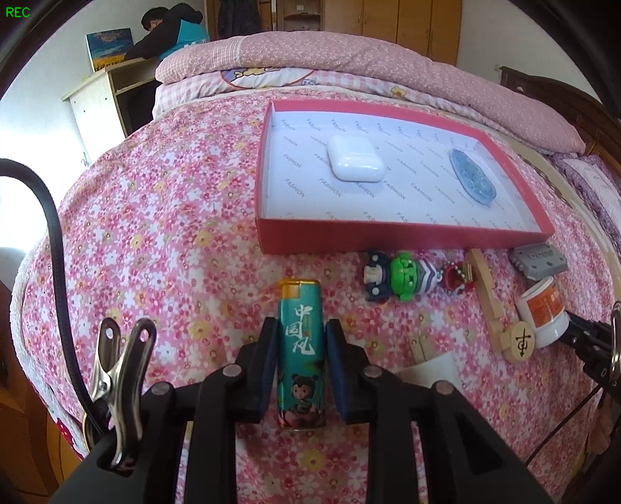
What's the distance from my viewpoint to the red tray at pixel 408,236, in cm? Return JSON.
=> {"estimate_cm": 12.9}
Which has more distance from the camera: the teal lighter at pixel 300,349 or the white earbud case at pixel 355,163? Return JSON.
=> {"estimate": "white earbud case"}
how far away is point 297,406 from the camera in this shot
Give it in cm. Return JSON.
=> {"estimate_cm": 9.4}
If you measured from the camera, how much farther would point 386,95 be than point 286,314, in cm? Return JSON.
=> {"estimate_cm": 43.4}
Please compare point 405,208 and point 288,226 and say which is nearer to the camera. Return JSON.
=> {"estimate": "point 288,226"}
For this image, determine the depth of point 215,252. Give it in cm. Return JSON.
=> {"estimate_cm": 14.0}
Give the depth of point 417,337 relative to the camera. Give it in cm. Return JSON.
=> {"estimate_cm": 12.0}
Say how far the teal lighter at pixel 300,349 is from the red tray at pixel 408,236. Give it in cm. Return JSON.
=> {"estimate_cm": 8.7}
